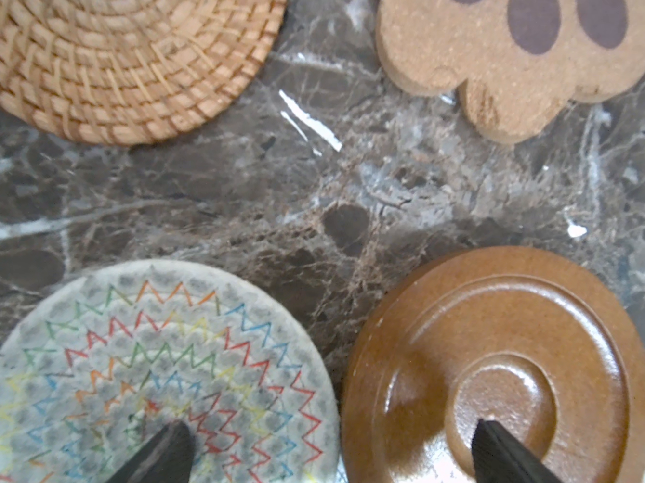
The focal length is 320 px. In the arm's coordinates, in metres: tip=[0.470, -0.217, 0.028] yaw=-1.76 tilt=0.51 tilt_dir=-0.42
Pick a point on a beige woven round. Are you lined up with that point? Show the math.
Beige woven round: pixel (113, 55)
Spot straight below the gripper: (328, 432)
Gap right in the image ≈ -0.063 m
Gap up in the image ≈ 0.107 m
Image right, in the arm's axes = (cos(yaw), sin(yaw)) = (cos(-1.76), sin(-1.76)) = (-0.188, -0.982)
Image up, in the arm's axes = (-sin(yaw), cos(yaw)) = (0.982, -0.188)
Move = gap right × image right + gap up × image up = -0.063 × (-0.188, -0.982) + 0.107 × (0.982, -0.188) = (0.117, 0.042) m
Goal = tip + move = (0.470, -0.217) + (0.117, 0.042) = (0.587, -0.175) m
Distance to move = √(0.117² + 0.042²) = 0.124 m
Lined up (within 0.02 m)? 0.124 ≥ 0.02, so no
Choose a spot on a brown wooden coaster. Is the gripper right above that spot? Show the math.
Brown wooden coaster: pixel (502, 336)
Spot straight below the gripper: (328, 432)
Gap right in the image ≈ 0.057 m
Gap up in the image ≈ 0.027 m
Image right, in the arm's axes = (cos(yaw), sin(yaw)) = (cos(-1.76), sin(-1.76)) = (-0.188, -0.982)
Image up, in the arm's axes = (-sin(yaw), cos(yaw)) = (0.982, -0.188)
Move = gap right × image right + gap up × image up = 0.057 × (-0.188, -0.982) + 0.027 × (0.982, -0.188) = (0.016, -0.061) m
Goal = tip + move = (0.470, -0.217) + (0.016, -0.061) = (0.486, -0.278) m
Distance to move = √(0.016² + (-0.061)²) = 0.063 m
Lined up (within 0.02 m)? 0.063 ≥ 0.02, so no
